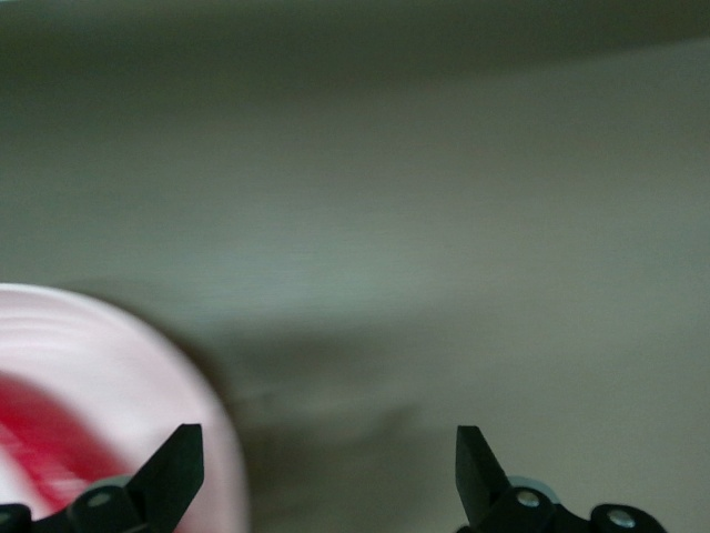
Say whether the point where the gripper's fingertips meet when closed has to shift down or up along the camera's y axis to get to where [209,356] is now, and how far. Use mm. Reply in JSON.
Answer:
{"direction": "up", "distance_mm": 21}

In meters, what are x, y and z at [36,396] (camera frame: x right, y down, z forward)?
(-0.144, 0.056, 0.191)

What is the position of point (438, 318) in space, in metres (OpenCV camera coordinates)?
(0.042, 0.025, 0.226)

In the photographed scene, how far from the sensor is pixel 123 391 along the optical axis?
0.639 feet

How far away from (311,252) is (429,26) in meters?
0.15

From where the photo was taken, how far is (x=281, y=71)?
23.1cm

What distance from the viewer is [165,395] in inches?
7.58

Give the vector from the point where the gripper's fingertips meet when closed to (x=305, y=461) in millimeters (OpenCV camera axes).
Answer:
(-15, 30, 45)

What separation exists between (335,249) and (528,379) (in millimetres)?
124

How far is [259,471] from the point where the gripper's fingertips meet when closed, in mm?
65

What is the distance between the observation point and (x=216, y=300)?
0.693 feet

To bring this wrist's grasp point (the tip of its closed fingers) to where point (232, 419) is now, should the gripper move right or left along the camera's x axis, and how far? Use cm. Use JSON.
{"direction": "left", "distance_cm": 5.0}

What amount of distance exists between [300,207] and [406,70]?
10.0cm

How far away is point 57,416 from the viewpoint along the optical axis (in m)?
0.19

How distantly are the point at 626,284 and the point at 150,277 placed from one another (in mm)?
257

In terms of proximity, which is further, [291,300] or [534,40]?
[534,40]

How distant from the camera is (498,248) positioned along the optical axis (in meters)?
0.24

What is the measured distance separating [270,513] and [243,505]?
0.52 inches

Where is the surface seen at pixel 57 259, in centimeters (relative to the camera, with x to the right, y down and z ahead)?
(-14.4, -0.6, 20.4)

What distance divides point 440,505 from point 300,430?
81mm

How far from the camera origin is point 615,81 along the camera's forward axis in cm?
25.8

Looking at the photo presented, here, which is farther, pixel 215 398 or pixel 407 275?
pixel 407 275

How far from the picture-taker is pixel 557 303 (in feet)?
0.78

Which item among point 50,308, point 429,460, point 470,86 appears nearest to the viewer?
point 50,308

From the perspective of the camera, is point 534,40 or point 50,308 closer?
point 50,308

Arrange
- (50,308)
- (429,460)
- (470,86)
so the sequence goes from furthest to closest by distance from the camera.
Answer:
(470,86) > (429,460) > (50,308)

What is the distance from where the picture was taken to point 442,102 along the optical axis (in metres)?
0.24
